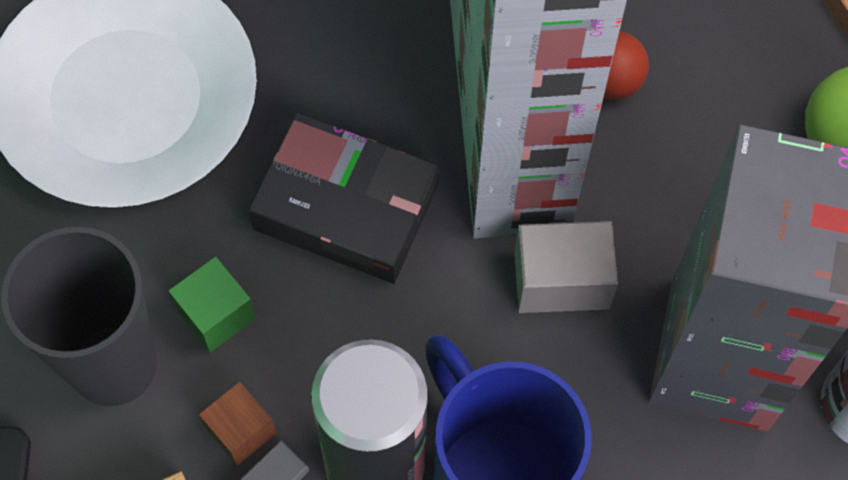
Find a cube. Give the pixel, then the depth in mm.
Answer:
(238, 423), 822 mm

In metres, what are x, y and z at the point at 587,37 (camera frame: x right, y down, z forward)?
(0.071, -0.088, 0.688)

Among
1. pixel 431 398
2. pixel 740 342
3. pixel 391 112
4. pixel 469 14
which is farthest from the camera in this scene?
pixel 391 112

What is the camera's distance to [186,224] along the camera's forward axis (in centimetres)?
89.5

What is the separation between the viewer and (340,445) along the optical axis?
716 mm

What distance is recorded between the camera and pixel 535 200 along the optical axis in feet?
2.784

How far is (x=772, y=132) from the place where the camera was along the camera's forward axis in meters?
0.701

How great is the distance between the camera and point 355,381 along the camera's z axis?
2.362ft

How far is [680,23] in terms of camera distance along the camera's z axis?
0.947 m

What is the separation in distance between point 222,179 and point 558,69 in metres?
0.265

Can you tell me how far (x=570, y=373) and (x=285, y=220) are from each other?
17.7 cm

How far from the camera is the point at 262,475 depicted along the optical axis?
828 millimetres

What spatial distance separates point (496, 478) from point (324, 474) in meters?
0.092

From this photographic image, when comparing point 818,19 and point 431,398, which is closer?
point 431,398

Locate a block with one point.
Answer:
(565, 267)

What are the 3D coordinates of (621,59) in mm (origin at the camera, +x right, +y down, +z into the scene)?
(112, -102, 893)

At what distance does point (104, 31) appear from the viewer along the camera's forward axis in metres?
0.937

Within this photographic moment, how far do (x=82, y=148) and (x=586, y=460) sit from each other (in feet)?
1.168

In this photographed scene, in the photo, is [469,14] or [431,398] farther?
[431,398]
